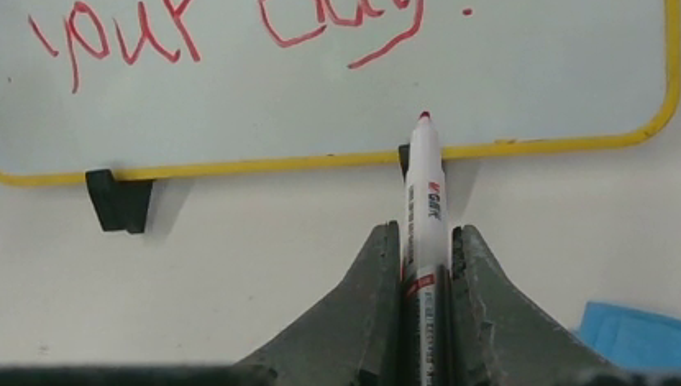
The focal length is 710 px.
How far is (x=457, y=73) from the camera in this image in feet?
0.933

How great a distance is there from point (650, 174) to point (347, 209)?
0.141 meters

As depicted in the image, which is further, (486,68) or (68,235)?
(68,235)

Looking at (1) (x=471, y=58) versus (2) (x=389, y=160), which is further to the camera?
(2) (x=389, y=160)

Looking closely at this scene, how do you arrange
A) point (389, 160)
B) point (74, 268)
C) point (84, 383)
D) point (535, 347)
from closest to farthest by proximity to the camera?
point (84, 383)
point (535, 347)
point (389, 160)
point (74, 268)

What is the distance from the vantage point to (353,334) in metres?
0.091

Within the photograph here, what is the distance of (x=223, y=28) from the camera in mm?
309

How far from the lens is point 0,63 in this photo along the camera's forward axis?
1.162 feet

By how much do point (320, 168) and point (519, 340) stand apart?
0.244m

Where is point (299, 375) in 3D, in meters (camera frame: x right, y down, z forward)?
(-0.004, 0.019, 0.076)

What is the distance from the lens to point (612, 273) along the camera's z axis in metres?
0.286

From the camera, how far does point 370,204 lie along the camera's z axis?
13.39 inches

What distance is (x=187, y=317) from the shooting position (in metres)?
0.348

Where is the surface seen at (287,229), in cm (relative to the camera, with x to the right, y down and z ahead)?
(-2.4, 1.7, 35.0)

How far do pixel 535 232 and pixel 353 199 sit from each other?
0.089 metres

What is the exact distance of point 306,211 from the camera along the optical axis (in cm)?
35.1

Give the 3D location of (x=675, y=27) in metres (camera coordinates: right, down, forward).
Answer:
(0.124, -0.061, 0.247)

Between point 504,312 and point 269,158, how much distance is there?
0.798 feet

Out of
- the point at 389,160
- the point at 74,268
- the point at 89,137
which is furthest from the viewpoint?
the point at 74,268

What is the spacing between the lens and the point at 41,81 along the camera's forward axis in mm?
352

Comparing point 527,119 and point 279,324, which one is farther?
point 279,324

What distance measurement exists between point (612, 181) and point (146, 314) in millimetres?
227

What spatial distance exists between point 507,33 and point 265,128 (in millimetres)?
117
